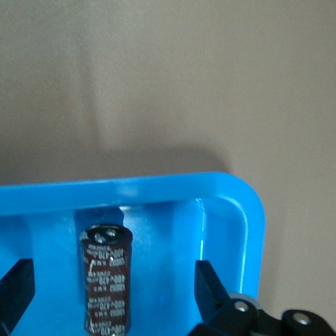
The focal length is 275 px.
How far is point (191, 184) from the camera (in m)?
0.141
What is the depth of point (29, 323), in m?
0.173
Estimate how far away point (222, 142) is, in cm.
17.6
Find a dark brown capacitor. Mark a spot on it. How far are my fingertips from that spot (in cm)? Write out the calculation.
Where the fingertips would meet: at (114, 275), depth ≈ 16.4 cm
Dark brown capacitor: at (106, 282), depth ≈ 14.6 cm
Forward = object depth − fingertip depth = 14.6 − 16.4 = -1.8 cm
Right of the fingertips ≈ -0.3 cm
Down from the fingertips ≈ -0.3 cm
Distance = √(forward² + right² + down²) = √((-1.8)² + (-0.3)² + (-0.3)²) = 1.8 cm
